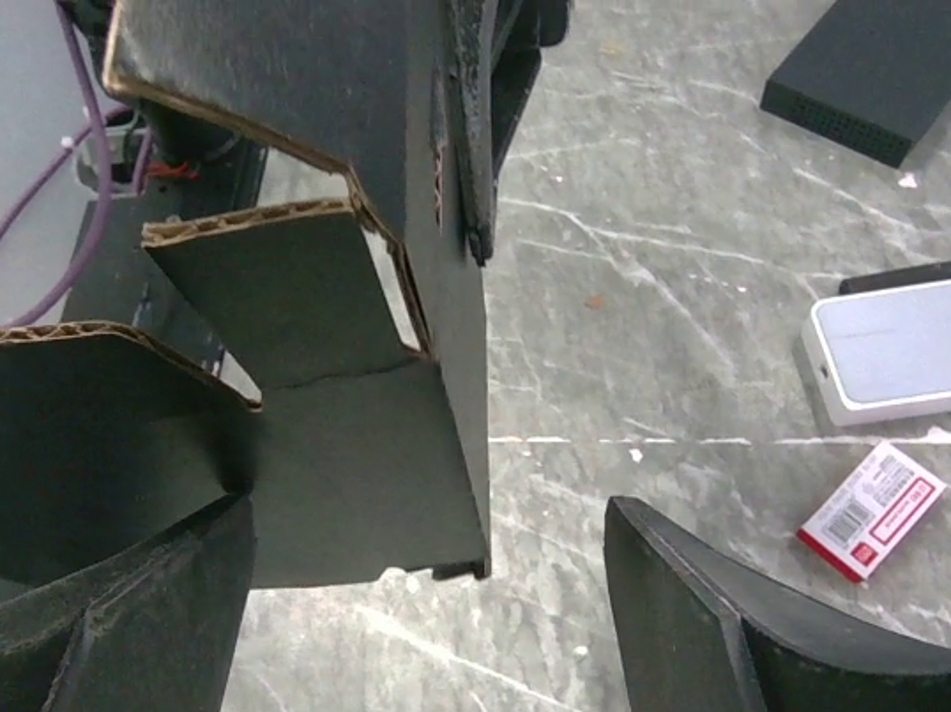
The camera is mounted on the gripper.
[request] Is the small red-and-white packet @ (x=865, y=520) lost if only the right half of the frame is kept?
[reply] no
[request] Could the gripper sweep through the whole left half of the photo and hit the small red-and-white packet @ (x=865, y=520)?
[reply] no
